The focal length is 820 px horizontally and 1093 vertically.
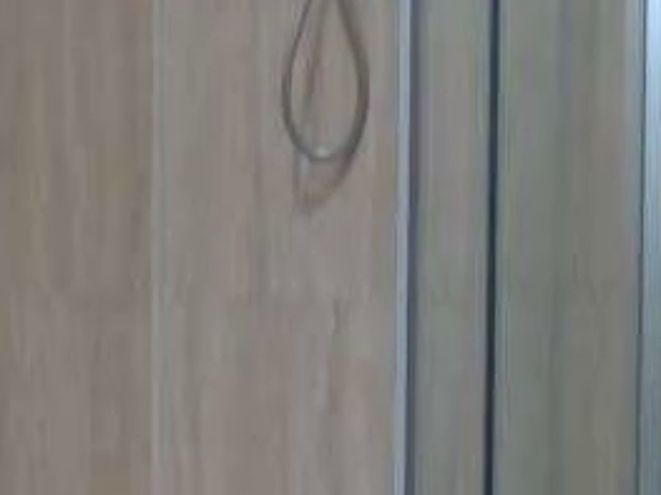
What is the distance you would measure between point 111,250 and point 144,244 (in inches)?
2.74

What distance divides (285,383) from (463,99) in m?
0.681

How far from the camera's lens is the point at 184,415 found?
138.5 cm

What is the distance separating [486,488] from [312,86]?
734mm

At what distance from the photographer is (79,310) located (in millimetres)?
1347

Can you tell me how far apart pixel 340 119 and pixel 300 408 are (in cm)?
33.3

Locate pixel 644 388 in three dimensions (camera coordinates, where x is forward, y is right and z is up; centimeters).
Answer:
(93.2, 36.4, -12.3)

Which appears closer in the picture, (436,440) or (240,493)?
(436,440)

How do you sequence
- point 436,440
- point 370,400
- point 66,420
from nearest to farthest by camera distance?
point 436,440, point 370,400, point 66,420

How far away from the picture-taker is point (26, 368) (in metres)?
1.268

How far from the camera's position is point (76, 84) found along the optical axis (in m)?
1.380

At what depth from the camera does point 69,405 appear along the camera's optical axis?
1.320m

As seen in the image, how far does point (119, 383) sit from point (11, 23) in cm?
45.7

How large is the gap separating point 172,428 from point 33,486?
0.243 meters

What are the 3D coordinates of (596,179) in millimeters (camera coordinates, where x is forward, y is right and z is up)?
(971, 314, 58)

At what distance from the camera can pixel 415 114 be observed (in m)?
0.625

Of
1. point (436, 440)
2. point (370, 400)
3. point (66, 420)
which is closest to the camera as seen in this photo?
point (436, 440)

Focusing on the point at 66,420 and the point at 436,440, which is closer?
the point at 436,440

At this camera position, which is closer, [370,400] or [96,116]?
[370,400]

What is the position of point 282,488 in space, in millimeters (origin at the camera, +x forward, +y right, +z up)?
(1251, -74, -283)

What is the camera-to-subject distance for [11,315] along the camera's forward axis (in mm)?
1258

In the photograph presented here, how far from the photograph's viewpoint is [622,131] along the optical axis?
96.1cm

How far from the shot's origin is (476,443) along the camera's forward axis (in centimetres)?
64.5
